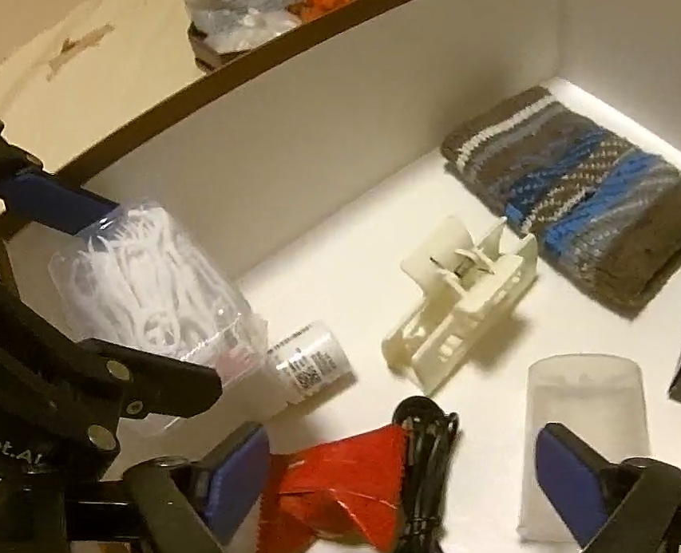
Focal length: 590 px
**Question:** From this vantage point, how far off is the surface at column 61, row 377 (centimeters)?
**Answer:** 12.3cm

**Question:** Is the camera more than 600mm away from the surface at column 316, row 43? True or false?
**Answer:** false

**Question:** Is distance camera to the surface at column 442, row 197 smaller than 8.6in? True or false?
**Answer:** false

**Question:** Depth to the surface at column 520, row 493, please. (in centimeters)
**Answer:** 22.5cm

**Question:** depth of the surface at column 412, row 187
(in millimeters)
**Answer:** 333mm

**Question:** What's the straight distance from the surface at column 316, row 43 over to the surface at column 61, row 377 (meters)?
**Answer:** 0.190m

